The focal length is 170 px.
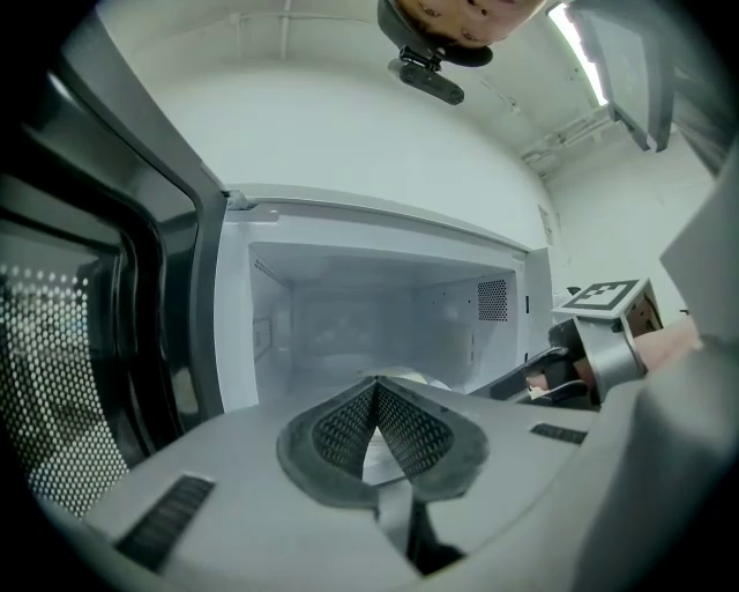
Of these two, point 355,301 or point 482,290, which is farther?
point 355,301

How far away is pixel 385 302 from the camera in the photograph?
0.410 metres

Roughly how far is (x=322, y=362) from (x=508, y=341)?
1.106 ft

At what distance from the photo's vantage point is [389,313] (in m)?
0.411

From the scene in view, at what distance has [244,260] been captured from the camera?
9.5 centimetres

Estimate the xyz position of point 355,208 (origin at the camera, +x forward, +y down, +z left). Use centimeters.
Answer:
(11.6, -6.1, 1.2)

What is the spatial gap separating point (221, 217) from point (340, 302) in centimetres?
30.9

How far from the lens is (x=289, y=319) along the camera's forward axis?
32.2 centimetres

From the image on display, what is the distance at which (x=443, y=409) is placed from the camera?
0.062 m

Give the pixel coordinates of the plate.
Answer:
[408, 377]

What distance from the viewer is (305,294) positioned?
0.349 metres

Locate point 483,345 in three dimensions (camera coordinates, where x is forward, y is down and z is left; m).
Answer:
(0.224, 0.075, -0.163)

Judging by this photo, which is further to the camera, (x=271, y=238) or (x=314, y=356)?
(x=314, y=356)

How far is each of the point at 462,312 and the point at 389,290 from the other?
0.607ft

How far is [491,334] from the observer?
0.698ft

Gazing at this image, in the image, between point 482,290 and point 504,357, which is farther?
point 482,290

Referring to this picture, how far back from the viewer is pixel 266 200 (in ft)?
0.317

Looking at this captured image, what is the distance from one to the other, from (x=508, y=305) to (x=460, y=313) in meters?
0.087
